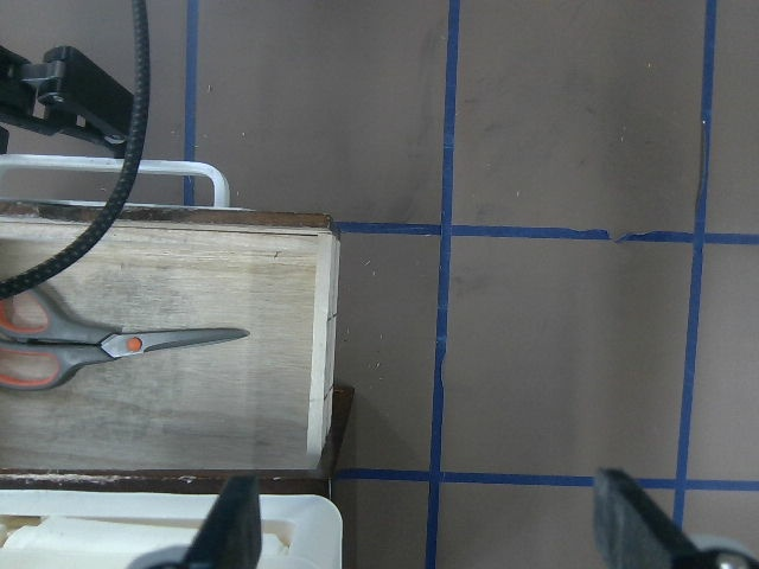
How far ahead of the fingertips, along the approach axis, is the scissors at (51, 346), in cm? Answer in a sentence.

Moving straight along its axis, the tool tip reaches the level of the scissors at (51, 346) after 23.3 centimeters.

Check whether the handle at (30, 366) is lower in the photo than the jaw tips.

No.

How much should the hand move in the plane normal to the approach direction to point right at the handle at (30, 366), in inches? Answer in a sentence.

The sideways and vertical offset from the gripper's axis to the handle at (30, 366) is 10.6 inches left and 1.0 inches down.

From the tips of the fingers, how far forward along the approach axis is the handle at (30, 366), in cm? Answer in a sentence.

Along where the gripper points, the separation between its tips and the handle at (30, 366) is 23.5 centimeters.

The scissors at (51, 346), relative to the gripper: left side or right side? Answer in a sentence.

To bring the tool in line with the scissors at (51, 346), nudge it left.

